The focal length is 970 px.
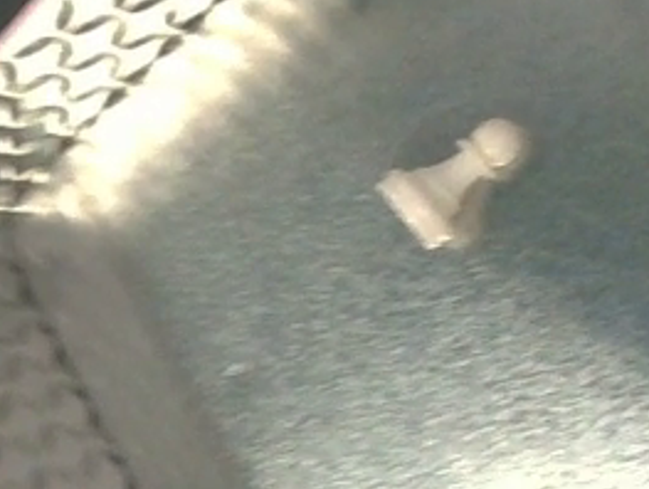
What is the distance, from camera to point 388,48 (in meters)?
0.188

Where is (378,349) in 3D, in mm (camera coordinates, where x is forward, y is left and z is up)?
(189, -10, -20)

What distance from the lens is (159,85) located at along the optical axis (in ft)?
0.681

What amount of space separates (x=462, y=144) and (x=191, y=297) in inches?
2.54

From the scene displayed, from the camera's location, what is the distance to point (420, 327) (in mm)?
186

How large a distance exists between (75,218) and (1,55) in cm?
5.4

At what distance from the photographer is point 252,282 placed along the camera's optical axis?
7.83 inches

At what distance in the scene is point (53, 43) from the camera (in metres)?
0.176

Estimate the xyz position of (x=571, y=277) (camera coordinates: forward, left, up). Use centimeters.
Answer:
(17.6, -4.2, -0.6)

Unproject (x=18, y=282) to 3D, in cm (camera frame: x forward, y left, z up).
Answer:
(21.7, 7.1, -0.9)

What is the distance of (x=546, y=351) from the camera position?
17.7 centimetres

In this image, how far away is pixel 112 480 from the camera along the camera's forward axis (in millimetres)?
204

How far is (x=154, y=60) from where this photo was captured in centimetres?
20.7

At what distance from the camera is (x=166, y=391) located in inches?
8.14

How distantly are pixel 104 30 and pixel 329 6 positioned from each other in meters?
0.044

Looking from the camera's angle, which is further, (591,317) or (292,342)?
(292,342)

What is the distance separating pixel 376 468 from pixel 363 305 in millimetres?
31

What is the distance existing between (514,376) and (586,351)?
0.51 inches

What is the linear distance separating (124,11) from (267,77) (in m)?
0.032

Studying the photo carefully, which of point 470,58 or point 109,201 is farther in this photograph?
point 109,201
